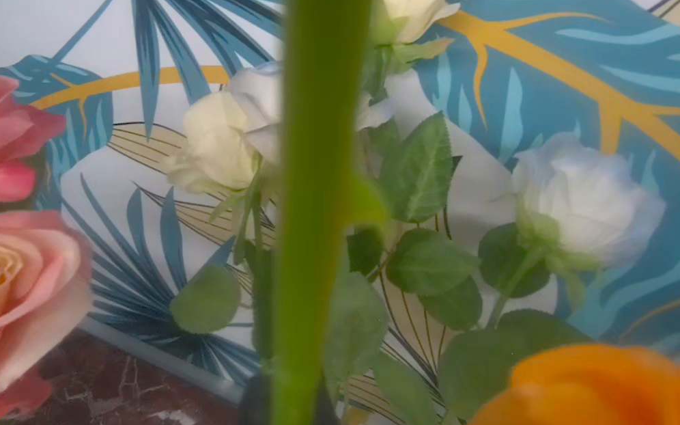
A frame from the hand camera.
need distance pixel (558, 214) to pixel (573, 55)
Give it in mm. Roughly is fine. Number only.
105
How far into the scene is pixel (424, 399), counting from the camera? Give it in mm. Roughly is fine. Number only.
282
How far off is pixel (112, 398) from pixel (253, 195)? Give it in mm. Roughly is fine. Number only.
439
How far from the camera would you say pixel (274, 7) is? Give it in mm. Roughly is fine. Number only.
335
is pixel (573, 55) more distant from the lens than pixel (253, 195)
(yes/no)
yes
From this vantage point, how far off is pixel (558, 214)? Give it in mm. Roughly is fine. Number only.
262
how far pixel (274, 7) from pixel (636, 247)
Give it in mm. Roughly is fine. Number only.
268
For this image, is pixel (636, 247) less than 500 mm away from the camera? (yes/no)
yes
